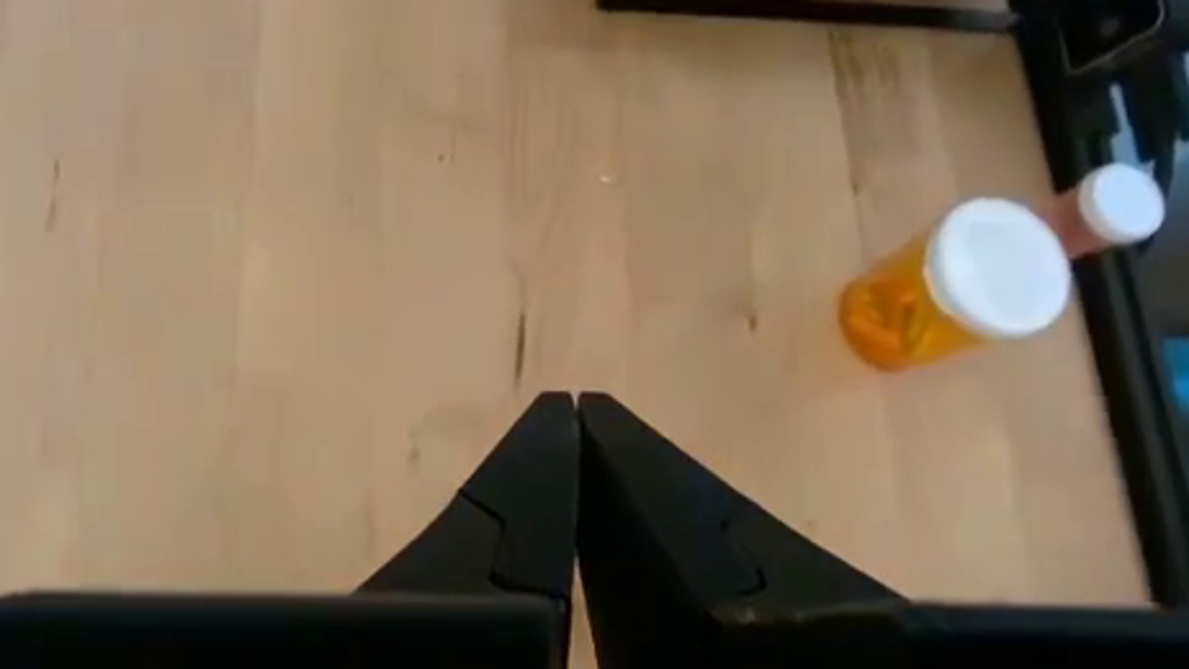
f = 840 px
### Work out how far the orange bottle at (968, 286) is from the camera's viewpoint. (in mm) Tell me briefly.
The distance from the camera to the orange bottle at (968, 286) is 254 mm.

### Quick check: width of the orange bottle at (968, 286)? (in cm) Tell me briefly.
The span of the orange bottle at (968, 286) from edge to edge is 4.0 cm.

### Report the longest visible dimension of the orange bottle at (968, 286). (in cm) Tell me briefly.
Taking its longest dimension, the orange bottle at (968, 286) measures about 7.6 cm.

